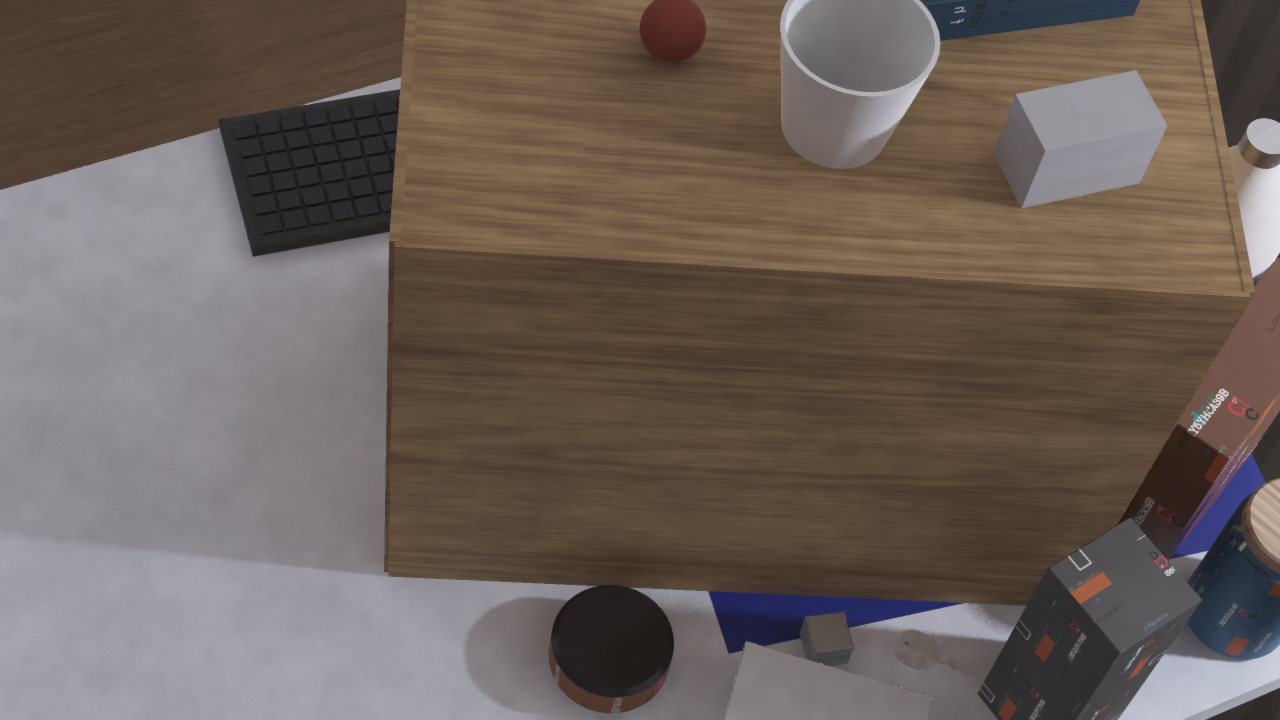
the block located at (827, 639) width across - 0.1ft
